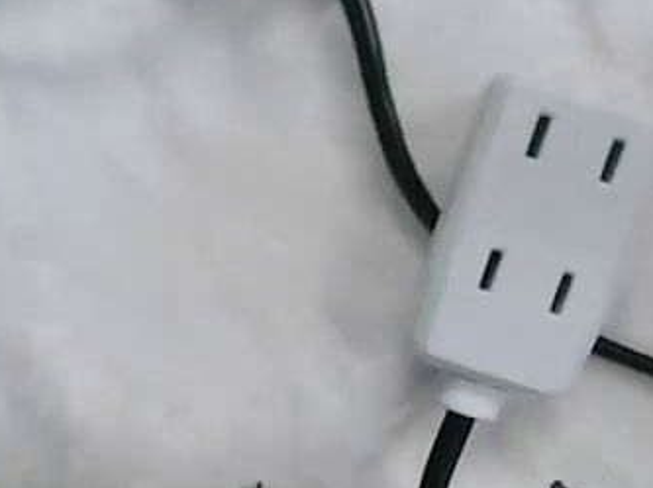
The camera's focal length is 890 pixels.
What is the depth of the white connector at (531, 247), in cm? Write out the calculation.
Actual size ≈ 4.7 cm
Opposite edges: (483, 385), (582, 106)
Apparent size = √((582 − 483)² + (385 − 106)²) = 296 px
Distance = focal length × actual size ÷ apparent size = 890 × 4.7 ÷ 296 = 14.1 cm
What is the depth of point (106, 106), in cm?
15.9
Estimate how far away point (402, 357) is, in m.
0.16
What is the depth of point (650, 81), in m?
0.14
